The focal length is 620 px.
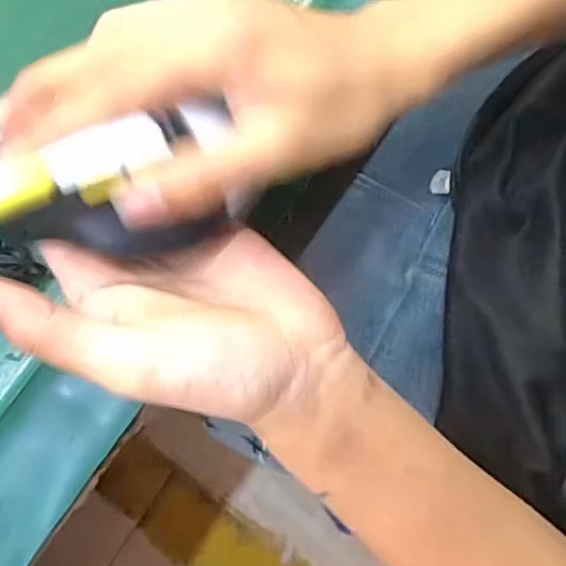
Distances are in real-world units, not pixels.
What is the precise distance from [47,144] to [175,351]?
82 mm

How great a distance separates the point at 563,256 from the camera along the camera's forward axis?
316 millimetres

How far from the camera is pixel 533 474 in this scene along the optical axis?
319 mm

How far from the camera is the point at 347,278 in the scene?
391 millimetres

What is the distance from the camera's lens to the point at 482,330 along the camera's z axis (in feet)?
1.05

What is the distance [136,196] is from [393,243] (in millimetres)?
208

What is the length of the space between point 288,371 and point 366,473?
0.178ft

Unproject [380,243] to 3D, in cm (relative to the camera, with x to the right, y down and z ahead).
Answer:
(6.0, -2.6, 38.6)

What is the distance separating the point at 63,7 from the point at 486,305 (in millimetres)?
277

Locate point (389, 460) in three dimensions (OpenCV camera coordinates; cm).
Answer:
(4.0, 6.5, 25.4)

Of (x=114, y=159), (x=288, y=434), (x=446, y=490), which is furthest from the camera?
(x=446, y=490)

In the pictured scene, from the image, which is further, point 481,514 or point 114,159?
point 481,514

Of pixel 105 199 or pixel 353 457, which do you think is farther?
pixel 353 457

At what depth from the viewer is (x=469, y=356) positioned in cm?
32.2

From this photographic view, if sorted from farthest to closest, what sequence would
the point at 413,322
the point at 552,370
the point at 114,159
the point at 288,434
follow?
the point at 413,322 > the point at 552,370 > the point at 288,434 > the point at 114,159

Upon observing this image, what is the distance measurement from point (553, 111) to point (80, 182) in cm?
28.4

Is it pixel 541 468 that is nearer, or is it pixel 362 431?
pixel 362 431

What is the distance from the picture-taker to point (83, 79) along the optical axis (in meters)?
0.21

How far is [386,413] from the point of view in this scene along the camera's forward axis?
0.26 m

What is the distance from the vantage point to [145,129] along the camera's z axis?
0.21 meters

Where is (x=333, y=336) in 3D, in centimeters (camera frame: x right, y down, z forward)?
(1.9, 1.9, 24.9)

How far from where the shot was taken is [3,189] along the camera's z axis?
0.657 ft

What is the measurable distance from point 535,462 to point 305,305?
15.0cm
